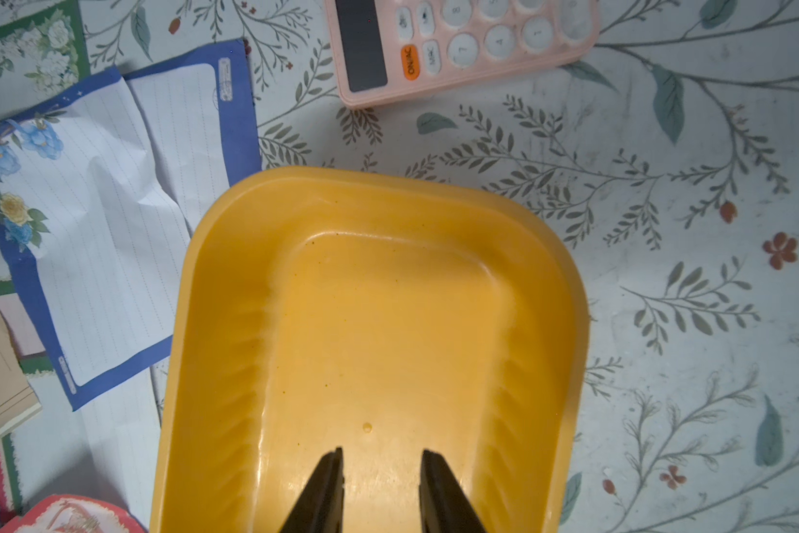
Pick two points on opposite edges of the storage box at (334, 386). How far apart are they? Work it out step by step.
Actual span ≈ 16.6 cm
Endpoints: (169, 366), (576, 416)
Apparent span = sqrt((576 - 169)^2 + (416 - 366)^2) = 410 px
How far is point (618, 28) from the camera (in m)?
0.176
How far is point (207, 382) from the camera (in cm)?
15.6
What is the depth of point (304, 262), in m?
0.193
